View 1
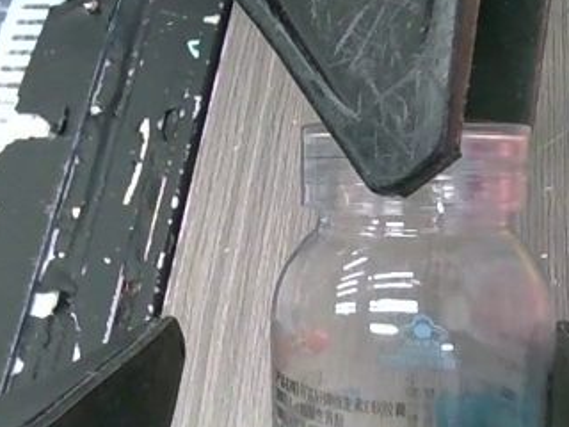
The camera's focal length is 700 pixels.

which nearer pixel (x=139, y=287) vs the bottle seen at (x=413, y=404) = bottle seen at (x=413, y=404)
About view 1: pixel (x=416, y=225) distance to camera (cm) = 9.9
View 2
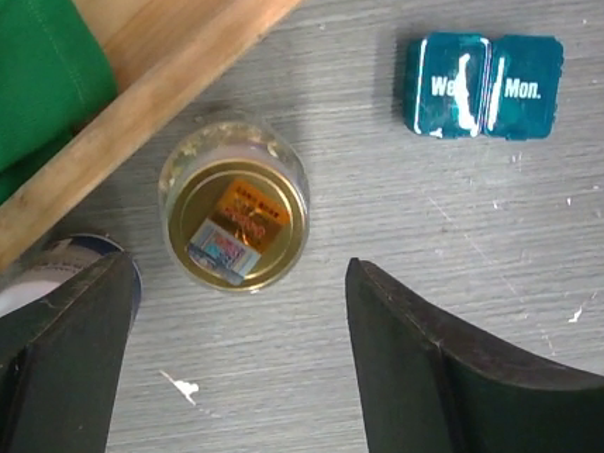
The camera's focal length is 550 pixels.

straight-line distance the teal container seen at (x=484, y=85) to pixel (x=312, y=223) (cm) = 9.0
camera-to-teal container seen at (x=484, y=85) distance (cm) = 21.9
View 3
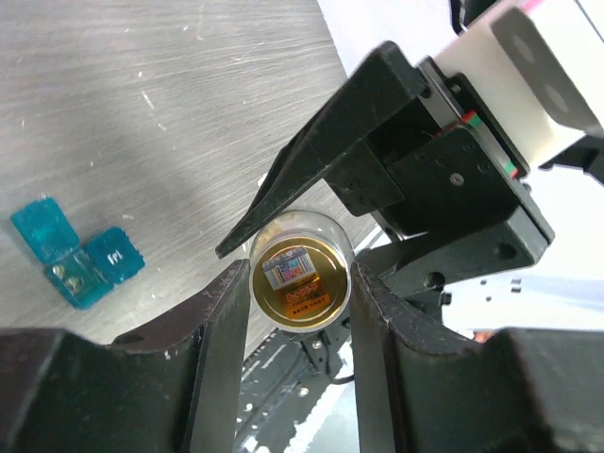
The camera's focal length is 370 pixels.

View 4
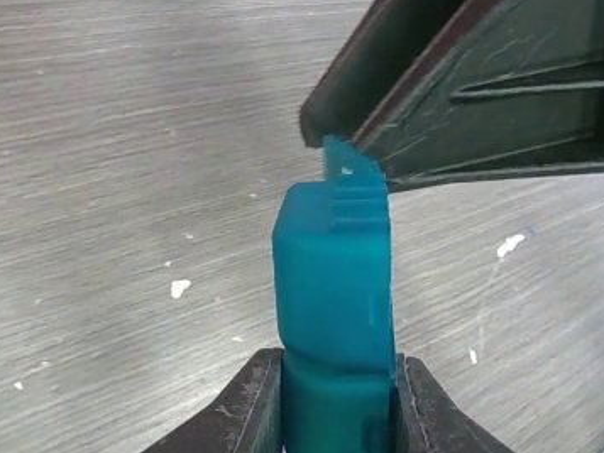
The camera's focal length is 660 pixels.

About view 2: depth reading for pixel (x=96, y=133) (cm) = 17.5
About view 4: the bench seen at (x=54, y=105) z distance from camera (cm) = 32.3
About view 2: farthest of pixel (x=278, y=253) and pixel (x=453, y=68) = pixel (x=453, y=68)
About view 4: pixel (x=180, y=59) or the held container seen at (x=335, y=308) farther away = pixel (x=180, y=59)
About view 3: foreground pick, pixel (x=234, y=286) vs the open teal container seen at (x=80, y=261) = pixel (x=234, y=286)
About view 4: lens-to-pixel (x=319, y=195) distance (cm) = 13.0
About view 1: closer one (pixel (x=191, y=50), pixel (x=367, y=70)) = pixel (x=367, y=70)
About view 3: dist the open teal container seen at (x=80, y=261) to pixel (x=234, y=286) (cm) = 20.6
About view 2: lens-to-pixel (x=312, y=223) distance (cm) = 24.8
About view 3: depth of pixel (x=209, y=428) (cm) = 6.0
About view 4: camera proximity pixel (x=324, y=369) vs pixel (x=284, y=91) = pixel (x=324, y=369)
